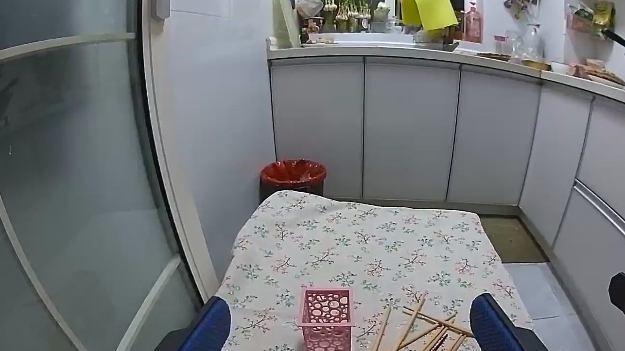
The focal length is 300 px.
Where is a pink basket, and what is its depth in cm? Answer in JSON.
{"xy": [325, 308], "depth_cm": 45.7}
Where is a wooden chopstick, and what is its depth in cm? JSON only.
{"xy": [376, 343], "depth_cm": 45.7}
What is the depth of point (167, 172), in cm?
39.7
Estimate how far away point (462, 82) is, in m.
1.097
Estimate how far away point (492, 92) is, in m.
1.101
